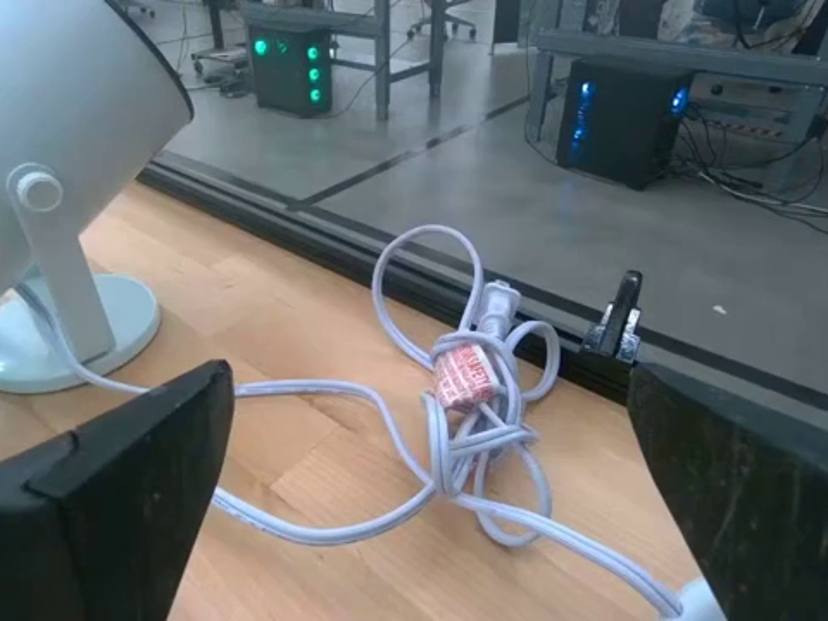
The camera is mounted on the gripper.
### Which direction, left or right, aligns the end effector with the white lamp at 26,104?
left

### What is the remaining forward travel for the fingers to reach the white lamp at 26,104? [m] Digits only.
0.159

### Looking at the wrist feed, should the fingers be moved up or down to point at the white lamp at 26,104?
up

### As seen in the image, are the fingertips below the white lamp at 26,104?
yes

